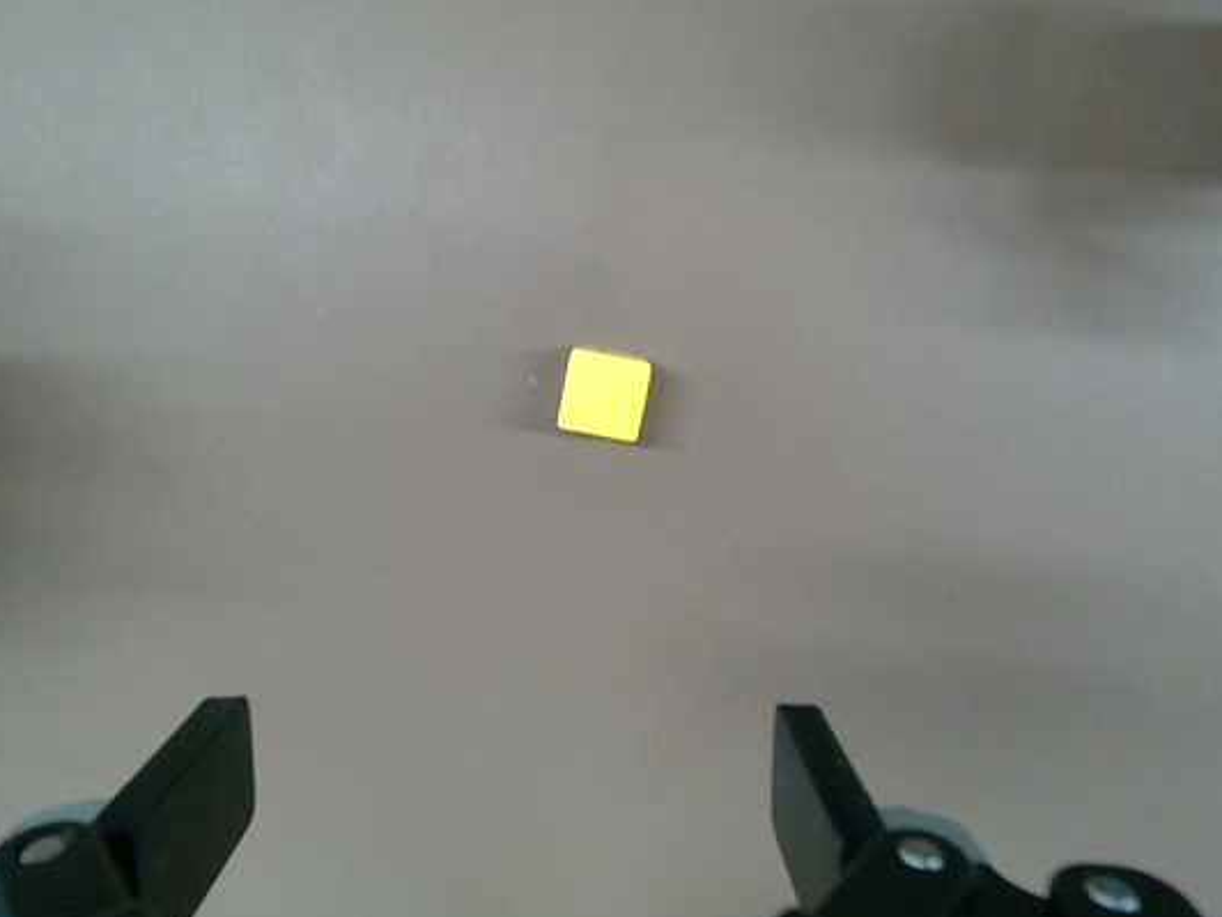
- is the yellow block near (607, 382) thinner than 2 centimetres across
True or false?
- False.
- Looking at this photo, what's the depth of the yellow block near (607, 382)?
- Approx. 53.8 centimetres.
